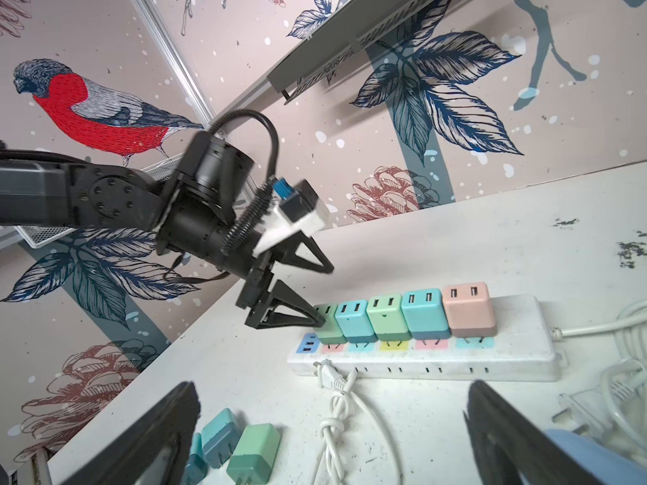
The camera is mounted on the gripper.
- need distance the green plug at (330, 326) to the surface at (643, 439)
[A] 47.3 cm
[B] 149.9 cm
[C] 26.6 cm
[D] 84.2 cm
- C
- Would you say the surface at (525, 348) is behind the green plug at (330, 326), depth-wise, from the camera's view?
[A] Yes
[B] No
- B
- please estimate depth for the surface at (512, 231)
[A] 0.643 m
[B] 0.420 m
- B
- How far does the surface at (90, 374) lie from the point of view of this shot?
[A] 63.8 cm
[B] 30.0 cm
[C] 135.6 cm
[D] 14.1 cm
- A
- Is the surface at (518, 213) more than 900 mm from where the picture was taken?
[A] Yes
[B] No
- B
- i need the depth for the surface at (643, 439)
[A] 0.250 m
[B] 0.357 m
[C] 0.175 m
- C
